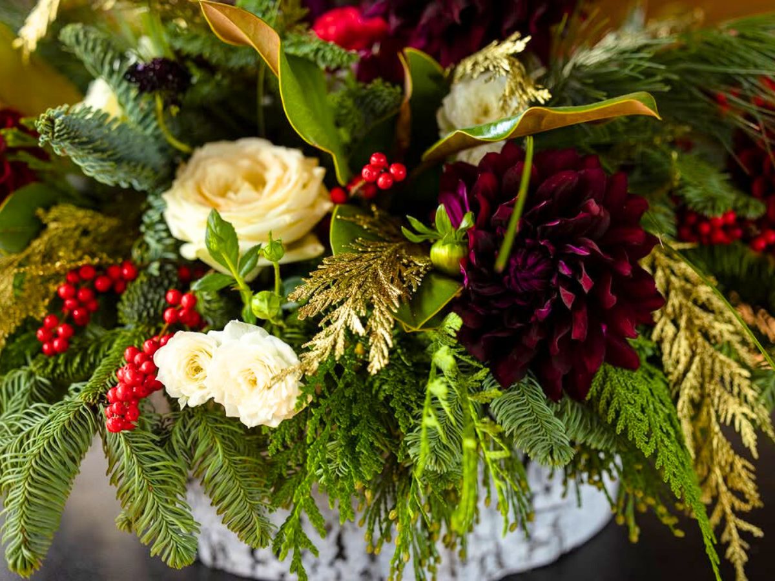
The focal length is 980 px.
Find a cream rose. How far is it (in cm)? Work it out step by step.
Position in the image: (248, 197)
Edges: (163, 195), (329, 200)
Size in pixels = sqrt((329 - 163)^2 + (200 - 195)^2) = 166 px
Physical size: about 9.0 cm
Depth = focal length * physical size / size in pixels = 980 * 9.0 / 166 = 53.1 cm
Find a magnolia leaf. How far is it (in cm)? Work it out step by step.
Position in the image: (541, 121)
Edges: (422, 154), (652, 98)
Size in pixels = sqrt((652 - 422)^2 + (154 - 98)^2) = 237 px
Physical size: about 10.6 cm
Depth = focal length * physical size / size in pixels = 980 * 10.6 / 237 = 43.8 cm
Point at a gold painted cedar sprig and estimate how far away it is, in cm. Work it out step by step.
Position in the image: (360, 291)
Edges: (307, 373), (399, 226)
Size in pixels = sqrt((399 - 307)^2 + (373 - 226)^2) = 173 px
Physical size: about 7.9 cm
Depth = focal length * physical size / size in pixels = 980 * 7.9 / 173 = 44.8 cm
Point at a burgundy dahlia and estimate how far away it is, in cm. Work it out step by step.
Position in the image: (551, 268)
Edges: (516, 144), (581, 398)
Size in pixels = sqrt((581 - 516)^2 + (398 - 144)^2) = 262 px
Physical size: about 12.0 cm
Depth = focal length * physical size / size in pixels = 980 * 12.0 / 262 = 44.9 cm
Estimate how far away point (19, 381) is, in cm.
51.9
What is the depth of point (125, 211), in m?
0.60
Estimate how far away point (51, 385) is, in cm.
52.3
